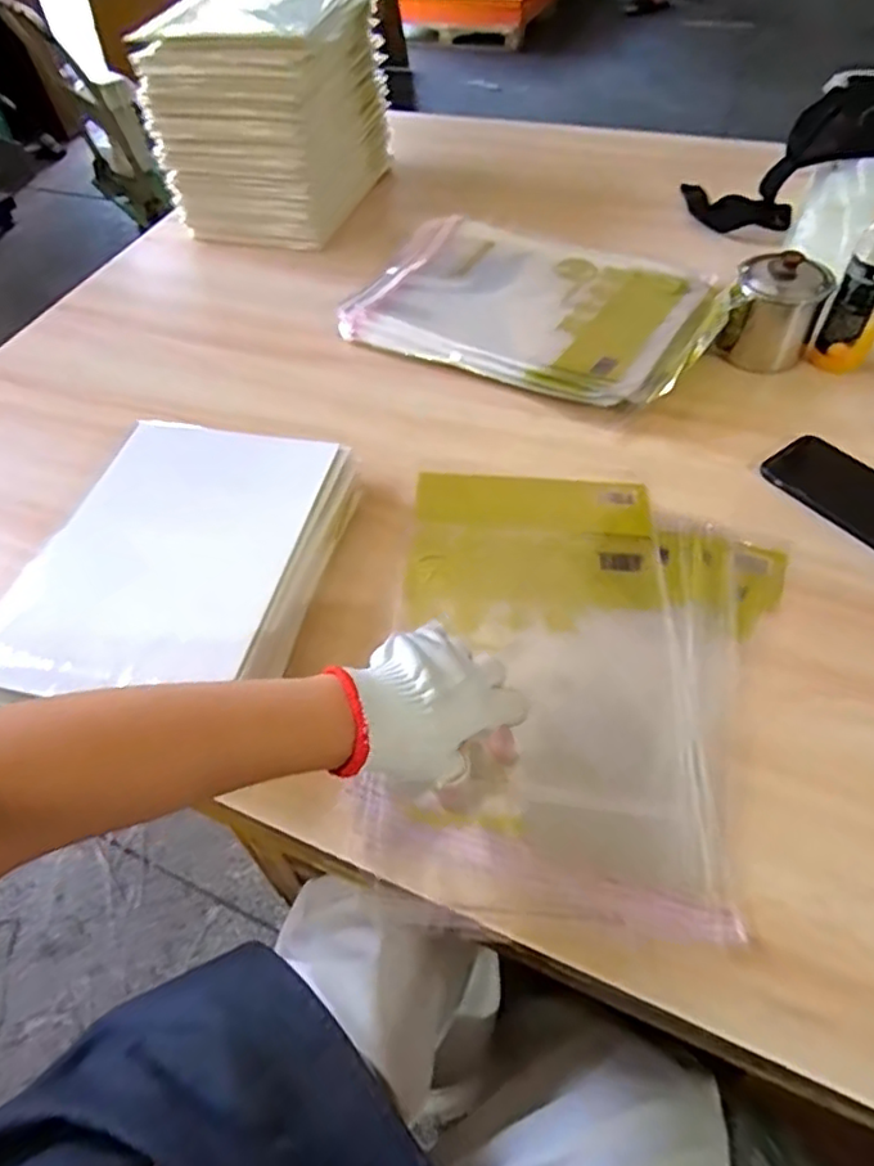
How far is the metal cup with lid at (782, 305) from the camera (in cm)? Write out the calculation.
Opposite edges: (799, 252), (742, 370)
True span ≈ 13.8 cm
Span in the image = sqrt((799 - 742)^2 + (370 - 252)^2) = 131 px
Focal length ≈ 730 px
Depth = focal length * true span / span in the image = 730 * 13.8 / 131 = 76.9 cm
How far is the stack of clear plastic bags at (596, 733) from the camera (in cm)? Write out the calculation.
Opposite edges: (596, 482), (544, 917)
True span ≈ 33.8 cm
Span in the image = sqrt((596 - 544)^2 + (917 - 482)^2) = 438 px
Depth = focal length * true span / span in the image = 730 * 33.8 / 438 = 56.3 cm
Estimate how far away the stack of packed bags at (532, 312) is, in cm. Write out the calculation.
Opposite edges: (382, 272), (704, 353)
True span ≈ 38.6 cm
Span in the image = sqrt((704 - 382)^2 + (353 - 272)^2) = 332 px
Depth = focal length * true span / span in the image = 730 * 38.6 / 332 = 84.9 cm
